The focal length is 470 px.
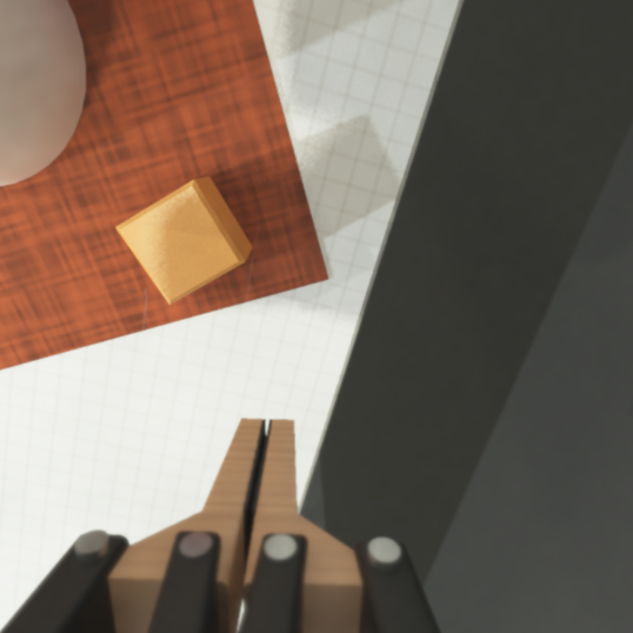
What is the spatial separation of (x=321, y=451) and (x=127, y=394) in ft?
2.252

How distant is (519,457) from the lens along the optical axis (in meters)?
0.279

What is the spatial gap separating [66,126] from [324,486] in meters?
0.702

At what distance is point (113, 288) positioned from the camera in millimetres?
195

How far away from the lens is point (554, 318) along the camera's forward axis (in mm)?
279

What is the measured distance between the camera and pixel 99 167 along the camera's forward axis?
0.179 metres

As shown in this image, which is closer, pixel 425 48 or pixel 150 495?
pixel 425 48

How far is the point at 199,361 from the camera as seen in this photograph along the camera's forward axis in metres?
0.208

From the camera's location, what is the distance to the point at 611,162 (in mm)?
264

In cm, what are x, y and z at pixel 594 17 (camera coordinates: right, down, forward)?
(18.7, -20.1, 31.7)

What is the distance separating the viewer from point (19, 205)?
0.599 ft

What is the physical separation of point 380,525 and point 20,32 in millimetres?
476

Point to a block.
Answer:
(186, 239)

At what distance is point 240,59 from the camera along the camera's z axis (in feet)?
0.556

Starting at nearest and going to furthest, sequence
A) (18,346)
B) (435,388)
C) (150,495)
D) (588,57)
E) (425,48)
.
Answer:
1. (425,48)
2. (18,346)
3. (150,495)
4. (588,57)
5. (435,388)

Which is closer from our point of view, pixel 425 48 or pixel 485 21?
pixel 425 48

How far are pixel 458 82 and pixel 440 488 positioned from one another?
48.5 centimetres

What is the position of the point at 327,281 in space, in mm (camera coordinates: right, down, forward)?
(5, -15, 198)
